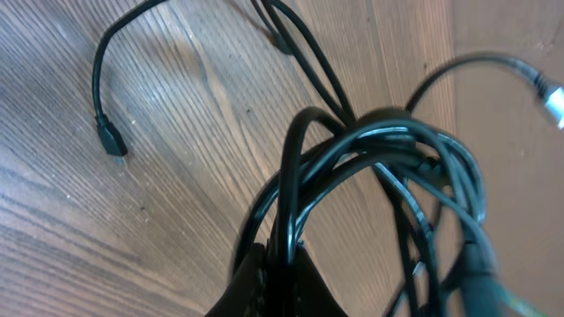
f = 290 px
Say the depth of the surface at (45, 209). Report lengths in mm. 228 millimetres
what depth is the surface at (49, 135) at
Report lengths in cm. 21 centimetres
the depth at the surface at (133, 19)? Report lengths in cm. 22 centimetres
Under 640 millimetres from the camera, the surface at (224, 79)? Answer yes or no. Yes
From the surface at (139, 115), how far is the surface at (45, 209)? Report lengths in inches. 4 inches
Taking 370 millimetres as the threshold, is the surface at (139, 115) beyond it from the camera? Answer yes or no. No
